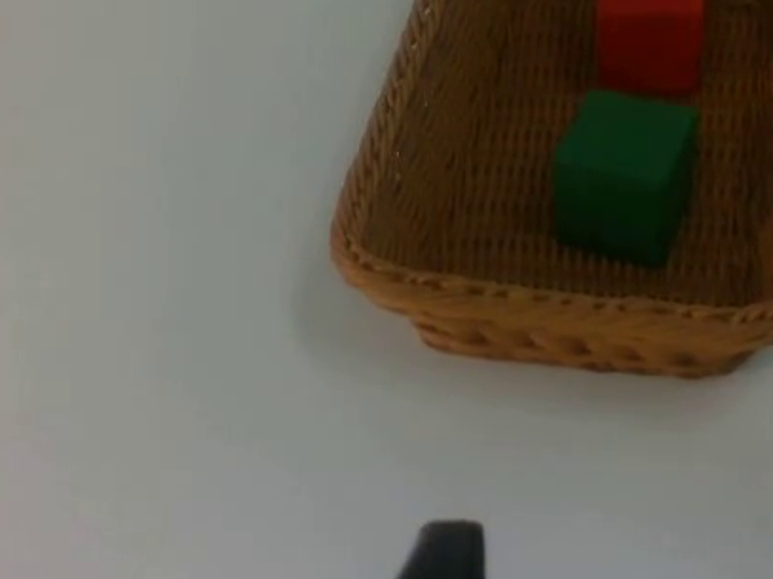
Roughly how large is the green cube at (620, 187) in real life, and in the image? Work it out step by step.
Physical span ~ 6.8 cm
Endpoints: (608, 255), (637, 97)
Span in pixels = sqrt((637 - 608)**2 + (255 - 97)**2) = 161 px
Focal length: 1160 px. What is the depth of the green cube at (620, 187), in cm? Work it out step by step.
Distance = focal length * physical span / span in pixels = 1160 * 6.8 / 161 = 49.0 cm
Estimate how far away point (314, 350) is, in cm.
49.3
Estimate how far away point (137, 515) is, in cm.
44.6
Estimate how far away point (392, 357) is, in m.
0.488
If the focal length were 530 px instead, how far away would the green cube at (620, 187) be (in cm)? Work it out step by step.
Distance = focal length * physical span / span in pixels = 530 * 6.8 / 161 = 22.4 cm
